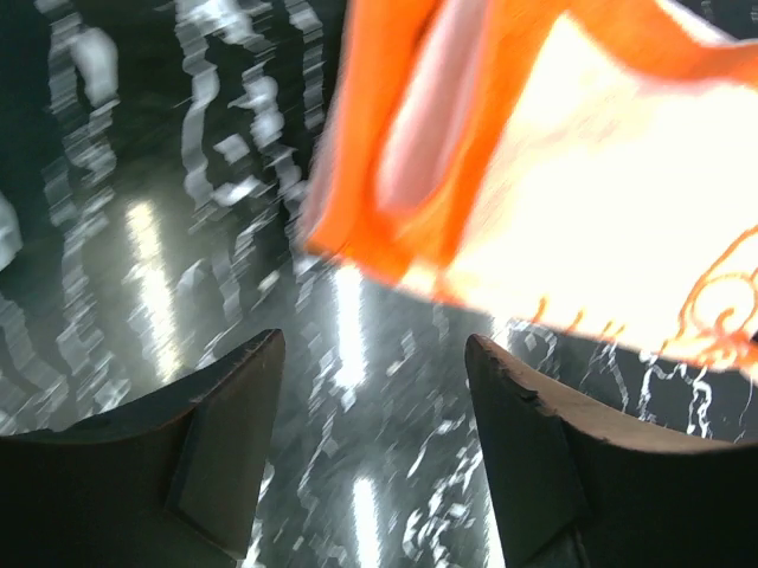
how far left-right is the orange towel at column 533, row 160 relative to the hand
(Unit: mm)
78 millimeters to the right

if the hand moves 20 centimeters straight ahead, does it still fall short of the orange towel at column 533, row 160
no

